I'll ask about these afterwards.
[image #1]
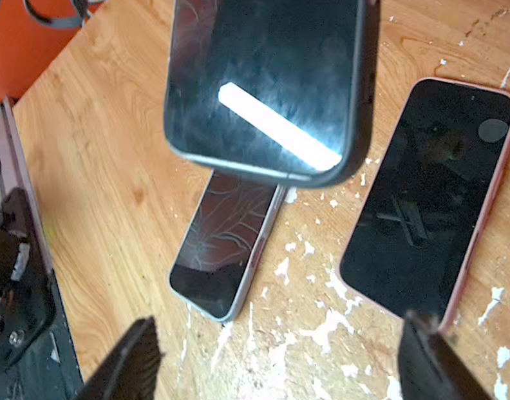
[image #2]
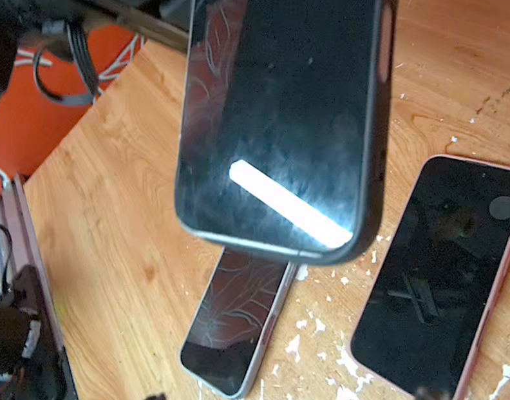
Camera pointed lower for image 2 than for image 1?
No.
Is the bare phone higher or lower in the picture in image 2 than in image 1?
Lower.
